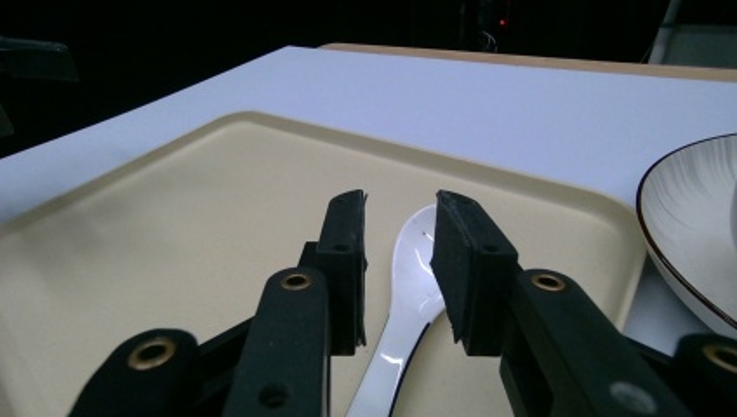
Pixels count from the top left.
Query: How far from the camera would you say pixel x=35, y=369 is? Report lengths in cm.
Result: Approximately 18.7 cm.
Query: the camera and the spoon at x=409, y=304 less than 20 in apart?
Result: Yes.
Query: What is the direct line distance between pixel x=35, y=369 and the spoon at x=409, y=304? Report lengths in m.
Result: Approximately 0.188 m.
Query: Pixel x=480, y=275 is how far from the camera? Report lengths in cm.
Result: Approximately 7.3 cm.
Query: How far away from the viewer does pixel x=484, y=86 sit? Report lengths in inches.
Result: Approximately 15.3 in.
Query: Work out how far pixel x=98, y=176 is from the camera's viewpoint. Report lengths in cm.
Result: Approximately 32.5 cm.
